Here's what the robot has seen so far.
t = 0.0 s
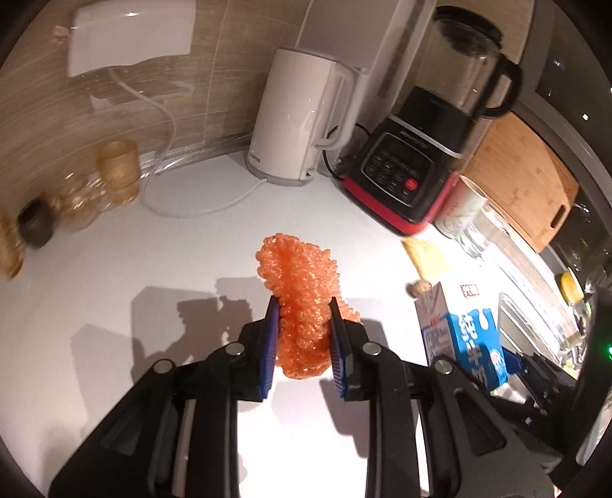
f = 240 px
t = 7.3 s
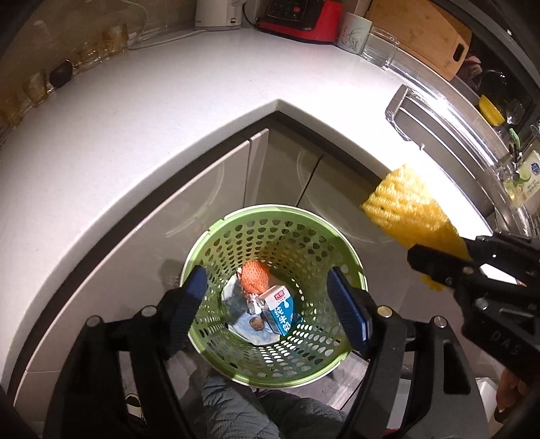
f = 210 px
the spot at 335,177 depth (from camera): 0.25 metres
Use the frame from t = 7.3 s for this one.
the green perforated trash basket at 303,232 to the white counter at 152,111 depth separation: 0.18 metres
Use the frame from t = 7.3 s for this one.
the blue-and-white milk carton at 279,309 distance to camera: 0.43 metres
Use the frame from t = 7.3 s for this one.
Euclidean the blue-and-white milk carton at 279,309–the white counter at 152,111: 0.43 metres
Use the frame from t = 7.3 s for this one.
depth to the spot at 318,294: 0.41 metres
